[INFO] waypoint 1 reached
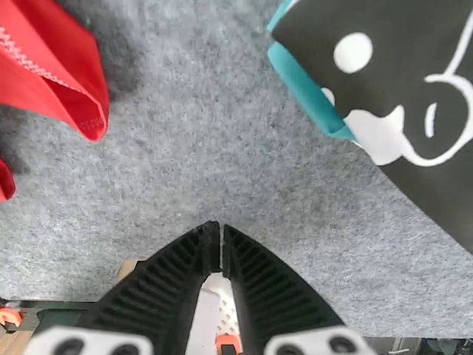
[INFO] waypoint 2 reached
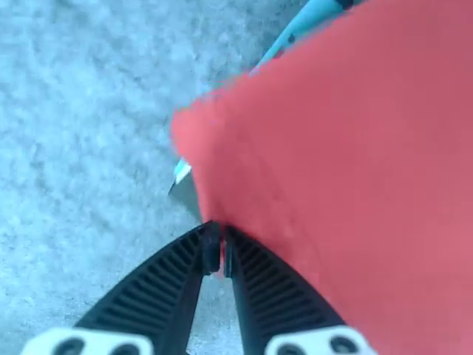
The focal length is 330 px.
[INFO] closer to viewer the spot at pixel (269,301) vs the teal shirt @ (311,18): The spot at pixel (269,301).
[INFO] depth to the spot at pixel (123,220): 206 millimeters.
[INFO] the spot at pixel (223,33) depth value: 147 millimeters.
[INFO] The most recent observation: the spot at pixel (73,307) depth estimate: 249 millimeters.
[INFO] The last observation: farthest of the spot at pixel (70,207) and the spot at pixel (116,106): The spot at pixel (70,207).
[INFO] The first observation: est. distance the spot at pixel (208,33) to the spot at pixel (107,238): 160 millimeters.
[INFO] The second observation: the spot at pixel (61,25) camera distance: 150 millimeters.
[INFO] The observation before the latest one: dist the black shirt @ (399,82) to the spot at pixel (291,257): 161 millimeters.
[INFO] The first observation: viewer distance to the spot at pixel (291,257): 235 millimeters.
